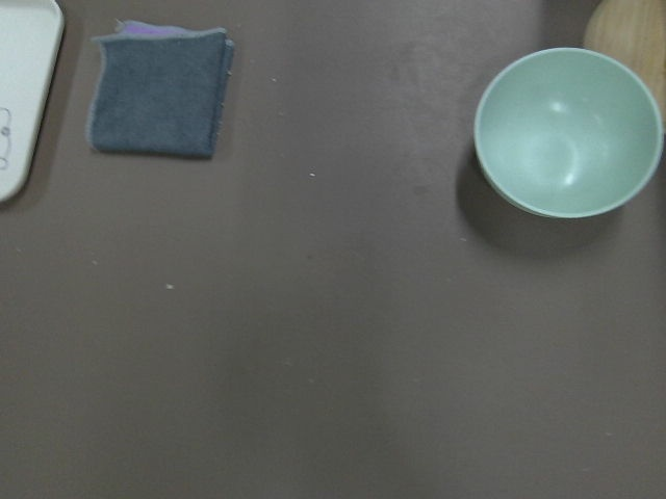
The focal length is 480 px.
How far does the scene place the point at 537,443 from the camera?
0.370 metres

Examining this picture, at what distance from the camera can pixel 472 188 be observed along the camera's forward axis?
408mm

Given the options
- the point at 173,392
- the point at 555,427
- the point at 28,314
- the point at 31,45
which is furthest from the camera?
the point at 31,45

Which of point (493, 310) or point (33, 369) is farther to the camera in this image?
point (33, 369)

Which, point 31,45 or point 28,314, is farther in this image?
point 31,45

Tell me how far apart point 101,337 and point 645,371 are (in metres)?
0.451

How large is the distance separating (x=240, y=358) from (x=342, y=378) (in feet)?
0.290

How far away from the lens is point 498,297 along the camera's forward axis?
39.1 cm

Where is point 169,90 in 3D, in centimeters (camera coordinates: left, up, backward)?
(15.5, 14.9, -45.4)

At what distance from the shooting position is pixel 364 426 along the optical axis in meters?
0.387

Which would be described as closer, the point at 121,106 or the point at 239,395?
the point at 239,395

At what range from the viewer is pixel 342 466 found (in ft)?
1.261

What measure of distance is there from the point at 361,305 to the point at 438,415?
10.6 cm

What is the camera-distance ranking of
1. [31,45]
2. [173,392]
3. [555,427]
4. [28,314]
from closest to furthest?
[555,427] → [173,392] → [28,314] → [31,45]

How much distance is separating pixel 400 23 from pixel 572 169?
0.664 ft

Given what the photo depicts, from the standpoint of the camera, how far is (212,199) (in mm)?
435

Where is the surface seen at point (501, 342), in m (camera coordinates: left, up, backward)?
(-0.135, -0.076, -0.385)

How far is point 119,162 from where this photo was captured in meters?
0.453

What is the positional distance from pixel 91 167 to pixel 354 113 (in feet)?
0.834

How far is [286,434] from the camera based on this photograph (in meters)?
0.393

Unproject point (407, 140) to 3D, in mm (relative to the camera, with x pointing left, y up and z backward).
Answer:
(-65, 94, -422)

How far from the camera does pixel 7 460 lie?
1.374 feet

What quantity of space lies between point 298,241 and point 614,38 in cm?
32.3
